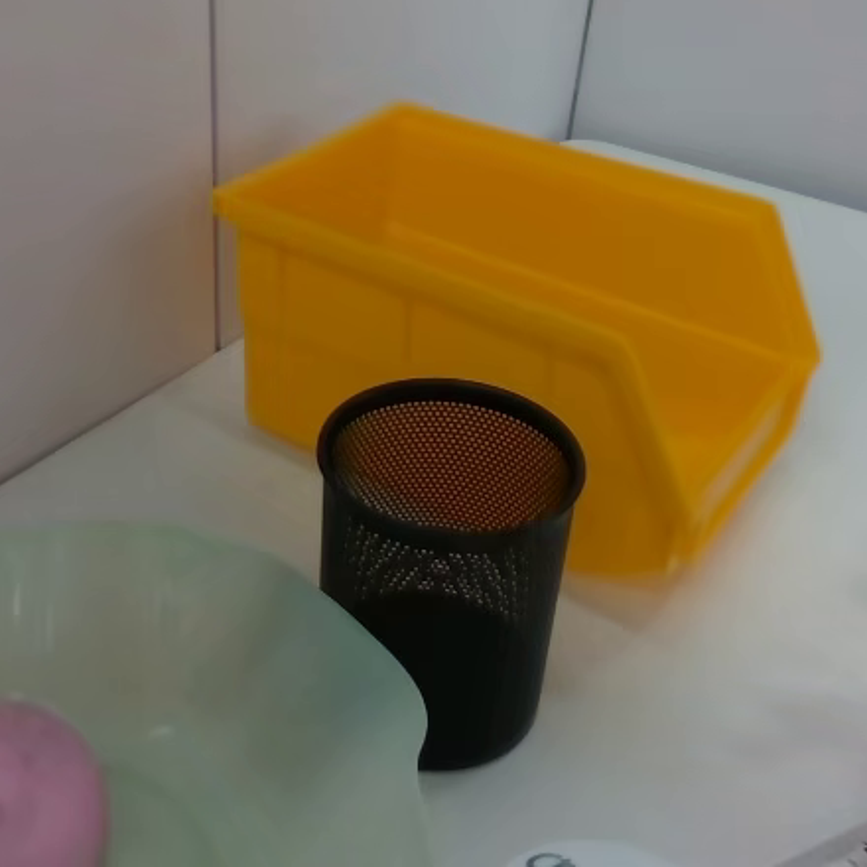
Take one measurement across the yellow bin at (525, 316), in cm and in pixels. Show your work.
True size ≈ 24.2 cm
Edges: (237, 272), (795, 420)
Apparent size = √((795 - 237)² + (420 - 272)²) = 577 px
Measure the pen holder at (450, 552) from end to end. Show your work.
True size ≈ 12.8 cm
Edges: (450, 381), (450, 769)
Apparent size = 769 - 381 = 388 px
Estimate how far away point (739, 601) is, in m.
0.471
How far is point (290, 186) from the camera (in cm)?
51.6
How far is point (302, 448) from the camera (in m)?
0.546
